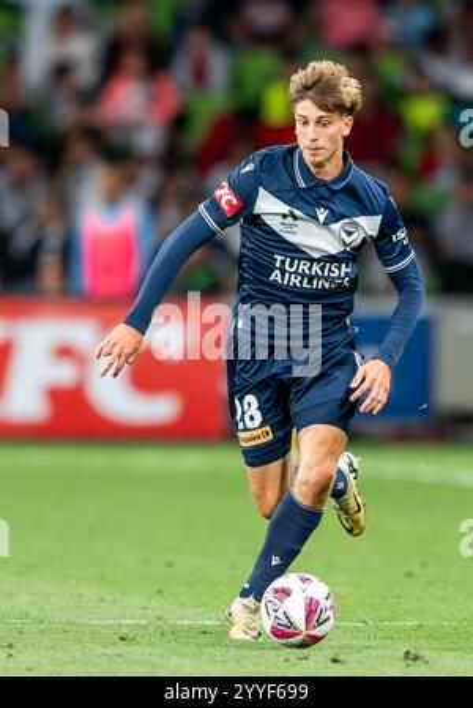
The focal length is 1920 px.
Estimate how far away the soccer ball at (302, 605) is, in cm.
712.1
